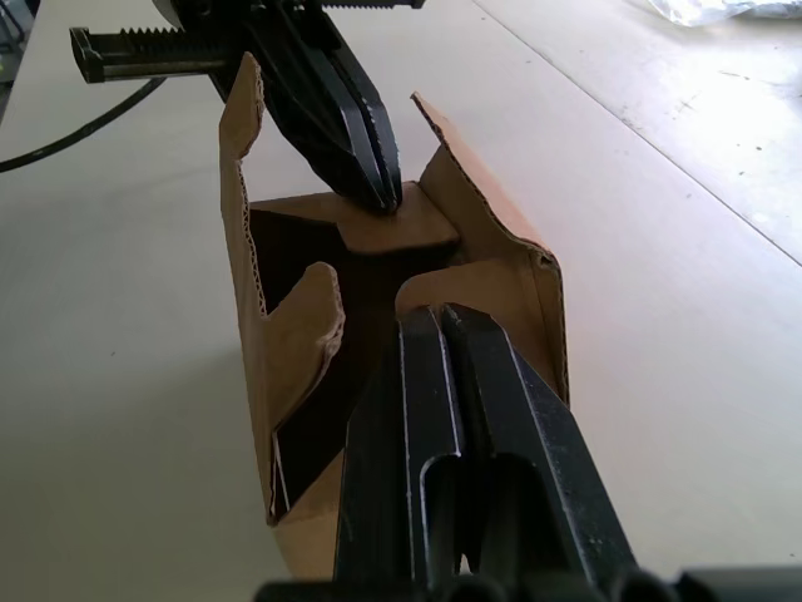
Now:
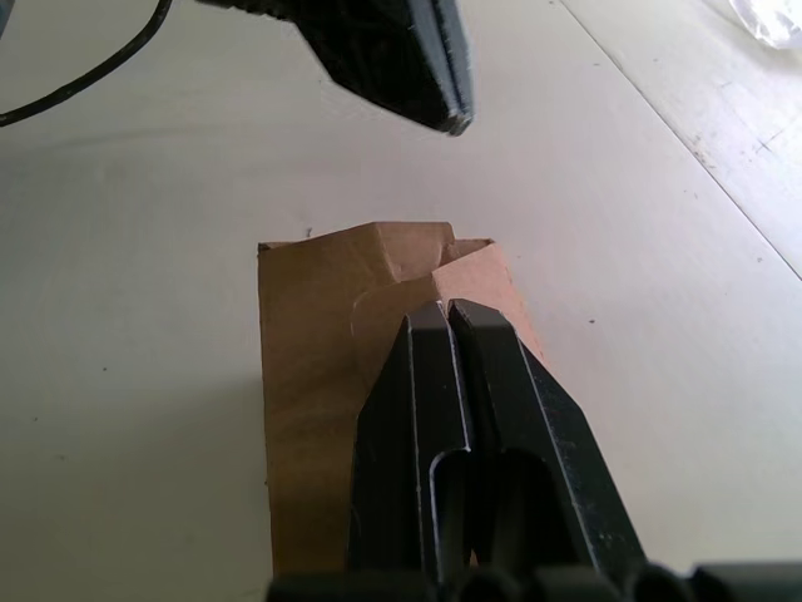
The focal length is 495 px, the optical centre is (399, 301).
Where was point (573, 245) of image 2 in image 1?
[516, 207]
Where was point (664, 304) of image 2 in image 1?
[603, 243]
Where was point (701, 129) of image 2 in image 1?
[627, 100]
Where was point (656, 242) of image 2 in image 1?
[592, 195]
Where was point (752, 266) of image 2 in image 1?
[682, 202]
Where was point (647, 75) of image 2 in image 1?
[574, 64]
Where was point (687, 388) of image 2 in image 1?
[629, 307]
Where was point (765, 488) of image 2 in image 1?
[705, 377]
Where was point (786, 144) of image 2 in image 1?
[706, 101]
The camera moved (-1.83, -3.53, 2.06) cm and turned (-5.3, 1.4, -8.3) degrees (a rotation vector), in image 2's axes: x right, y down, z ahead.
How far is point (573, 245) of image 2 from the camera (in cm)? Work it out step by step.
Match in image 1: (516, 207)
Lens distortion: small
With the camera's turn undone = (516, 207) rotated by (5.3, -1.4, 8.3) degrees = (521, 177)
Parallax in y = 177 − 245 = -68 px
Pixels from centre = 177 − 301 = -124 px
Depth = (focal length × move down − pixels from centre × move ahead) ÷ parallax = (495 × (-3.53) − (-124) × 2.06) ÷ (-68) = (-1747.35 − (-255.44)) ÷ (-68) = -1491.91 ÷ (-68) = 21.9 cm
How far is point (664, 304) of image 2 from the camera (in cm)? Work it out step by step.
Match in image 1: (603, 243)
Lens distortion: small
With the camera's turn undone = (603, 243) rotated by (5.3, -1.4, 8.3) degrees = (601, 226)
Parallax in y = 226 − 304 = -78 px
Pixels from centre = 226 − 301 = -75 px
Depth = (focal length × move down − pixels from centre × move ahead) ÷ parallax = (495 × (-3.53) − (-75) × 2.06) ÷ (-78) = (-1747.35 − (-154.5)) ÷ (-78) = -1592.85 ÷ (-78) = 20.4 cm
